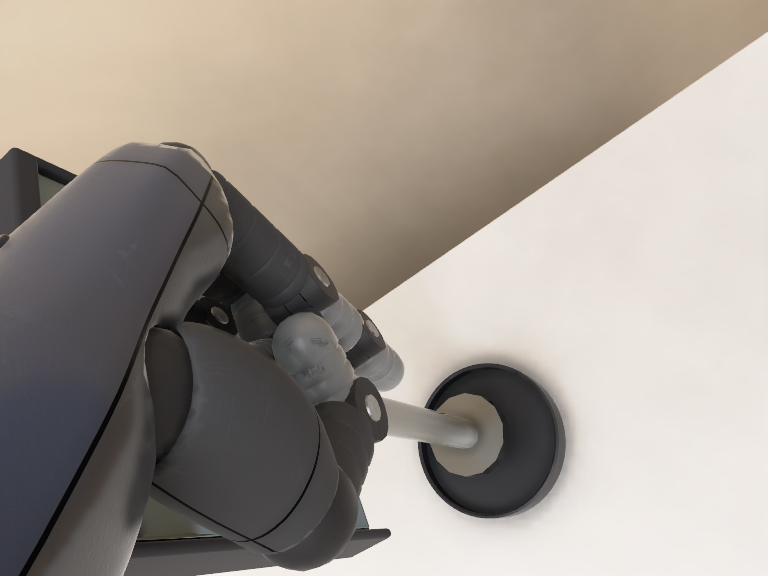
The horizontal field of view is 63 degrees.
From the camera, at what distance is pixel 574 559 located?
1.364ft

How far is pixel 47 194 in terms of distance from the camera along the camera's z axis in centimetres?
21.2

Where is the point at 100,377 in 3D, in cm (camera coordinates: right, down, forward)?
(-3.7, 1.2, 8.1)

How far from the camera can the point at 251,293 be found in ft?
0.516

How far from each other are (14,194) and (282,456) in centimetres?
14.8

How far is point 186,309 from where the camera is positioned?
112mm

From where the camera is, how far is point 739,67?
449mm

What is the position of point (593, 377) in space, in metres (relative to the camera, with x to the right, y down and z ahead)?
(0.149, 0.063, 0.442)

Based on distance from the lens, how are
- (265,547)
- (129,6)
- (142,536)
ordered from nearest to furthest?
1. (265,547)
2. (142,536)
3. (129,6)

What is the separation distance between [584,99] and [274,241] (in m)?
0.797

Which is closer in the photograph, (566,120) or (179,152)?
(179,152)

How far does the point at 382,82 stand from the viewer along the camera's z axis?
2.302 ft

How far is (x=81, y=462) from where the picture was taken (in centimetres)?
7.4

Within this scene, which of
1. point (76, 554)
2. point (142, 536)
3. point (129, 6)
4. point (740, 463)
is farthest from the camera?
point (129, 6)

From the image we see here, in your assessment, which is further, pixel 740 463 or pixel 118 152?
pixel 740 463

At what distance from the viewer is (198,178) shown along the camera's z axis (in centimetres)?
12.8

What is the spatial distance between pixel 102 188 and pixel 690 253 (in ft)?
1.357

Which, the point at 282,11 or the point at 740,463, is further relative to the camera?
the point at 282,11

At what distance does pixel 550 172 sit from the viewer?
0.962 m

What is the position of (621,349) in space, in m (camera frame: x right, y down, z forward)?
(0.167, 0.043, 0.438)

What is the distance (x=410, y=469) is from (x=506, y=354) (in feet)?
0.394

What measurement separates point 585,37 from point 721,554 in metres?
0.601
